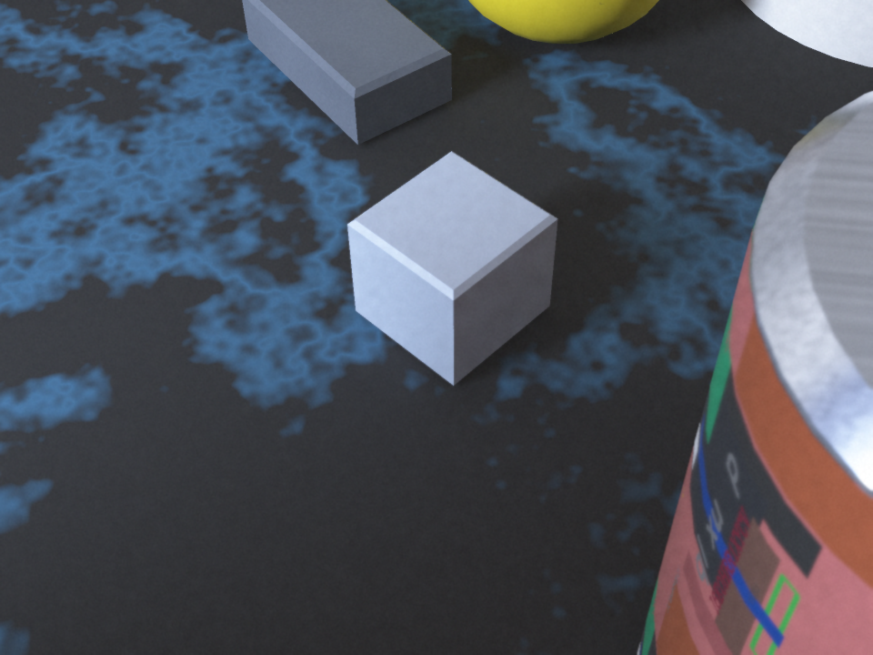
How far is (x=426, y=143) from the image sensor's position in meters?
0.287

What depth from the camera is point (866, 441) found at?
10.0cm

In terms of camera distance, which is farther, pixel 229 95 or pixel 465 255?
pixel 229 95

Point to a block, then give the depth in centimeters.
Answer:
[354, 60], 28.1 centimeters

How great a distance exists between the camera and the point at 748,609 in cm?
12.8

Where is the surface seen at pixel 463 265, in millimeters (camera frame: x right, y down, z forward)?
(5, -12, 222)

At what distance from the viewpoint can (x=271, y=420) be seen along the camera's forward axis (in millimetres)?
234

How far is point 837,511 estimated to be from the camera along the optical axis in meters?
0.104

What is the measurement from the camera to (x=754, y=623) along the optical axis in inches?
5.03

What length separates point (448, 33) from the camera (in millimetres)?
315

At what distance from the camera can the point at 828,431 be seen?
0.335ft

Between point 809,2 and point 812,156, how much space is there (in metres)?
0.200

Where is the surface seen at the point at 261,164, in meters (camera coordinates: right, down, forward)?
(-0.042, -0.039, 0.283)

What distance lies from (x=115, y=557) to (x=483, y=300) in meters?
0.083

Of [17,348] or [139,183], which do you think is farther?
[139,183]

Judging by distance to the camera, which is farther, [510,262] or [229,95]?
[229,95]

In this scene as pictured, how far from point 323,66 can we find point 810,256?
7.47 inches

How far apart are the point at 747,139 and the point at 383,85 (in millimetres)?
89
